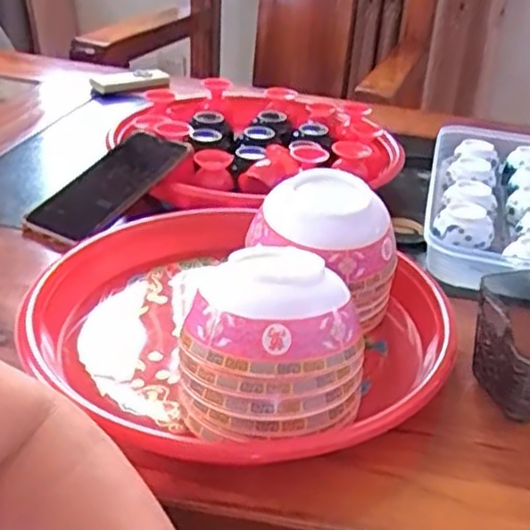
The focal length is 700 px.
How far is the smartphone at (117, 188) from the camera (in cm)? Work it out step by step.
Edge pixels: (47, 237), (173, 140)
Actual size parallel to the image plane ≈ 14.4 cm
Size in pixels = √((173 - 47)² + (237 - 140)²) = 159 px
Depth = focal length × actual size / size in pixels = 700 × 14.4 / 159 = 63.4 cm
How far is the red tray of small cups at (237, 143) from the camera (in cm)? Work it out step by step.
Edge pixels: (107, 146), (403, 148)
Actual size parallel to the image plane ≈ 32.5 cm
Size in pixels = √((403 - 107)² + (148 - 146)²) = 296 px
Depth = focal length × actual size / size in pixels = 700 × 32.5 / 296 = 76.9 cm
